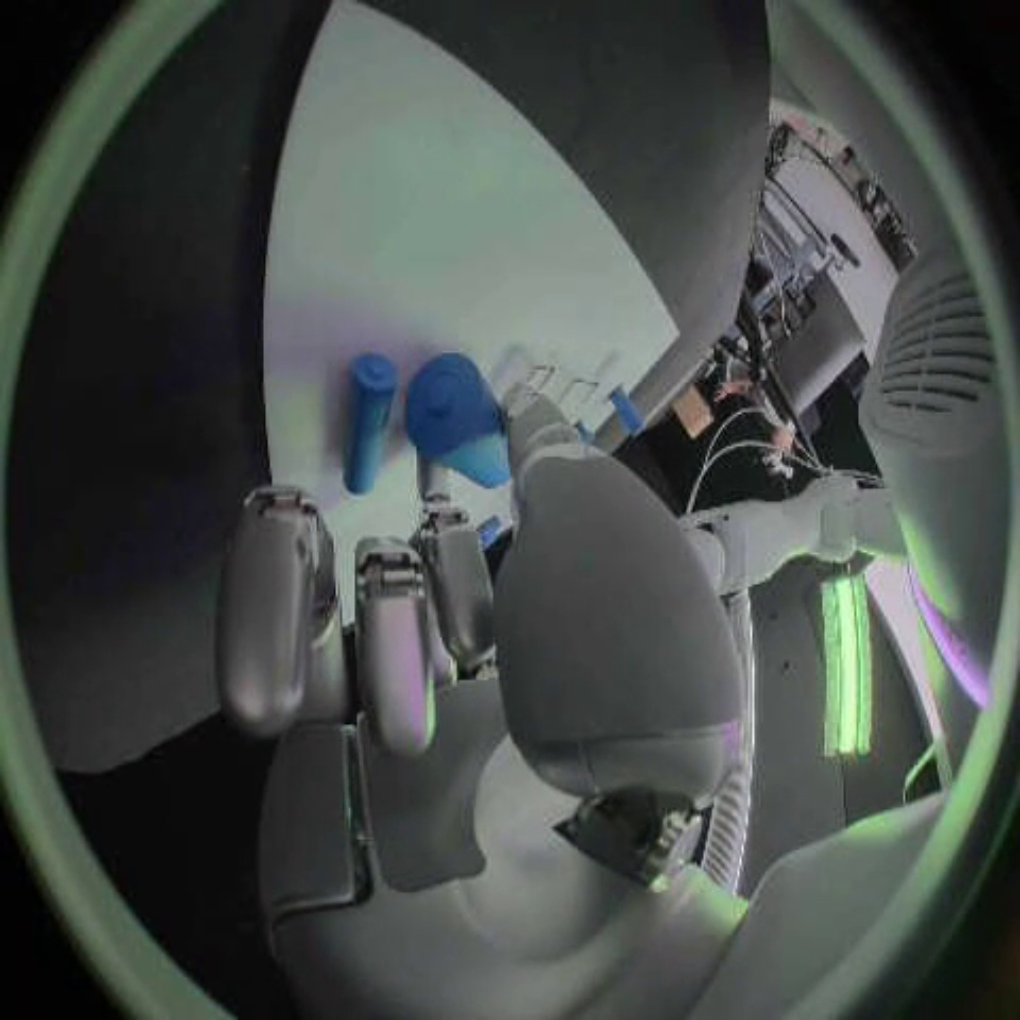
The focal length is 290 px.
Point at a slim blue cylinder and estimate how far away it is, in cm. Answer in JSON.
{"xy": [368, 421], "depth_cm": 8.5}
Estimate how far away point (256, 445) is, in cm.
7.8
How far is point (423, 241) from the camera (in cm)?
6.7
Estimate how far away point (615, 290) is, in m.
0.141
